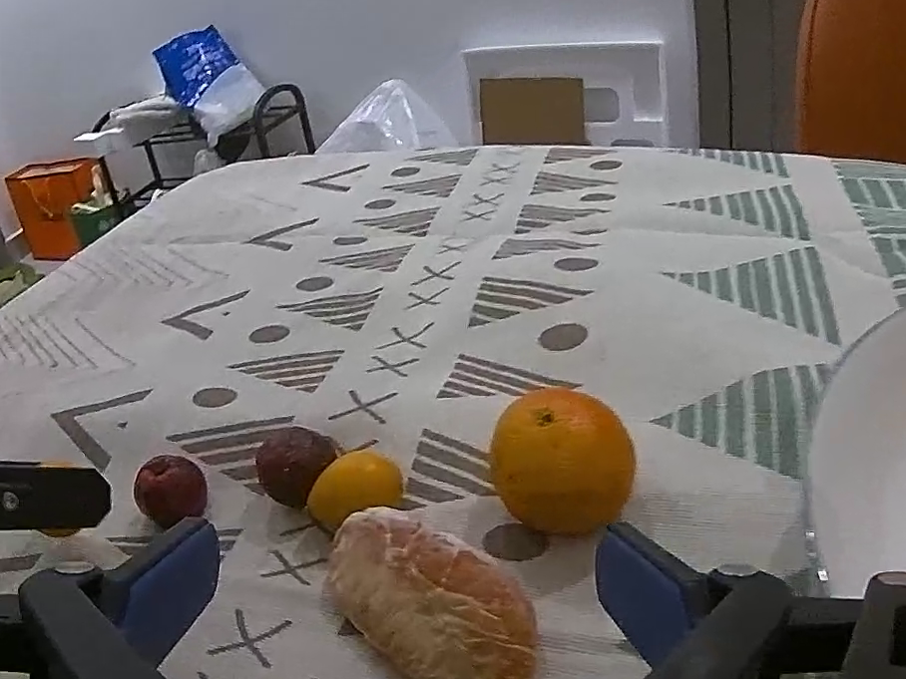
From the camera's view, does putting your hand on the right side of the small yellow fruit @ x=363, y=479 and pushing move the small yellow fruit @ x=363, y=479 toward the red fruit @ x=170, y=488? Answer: Yes
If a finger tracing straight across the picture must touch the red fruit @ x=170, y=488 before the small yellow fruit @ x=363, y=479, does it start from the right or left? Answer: Left
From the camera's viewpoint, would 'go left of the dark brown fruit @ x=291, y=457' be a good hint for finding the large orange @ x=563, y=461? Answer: No
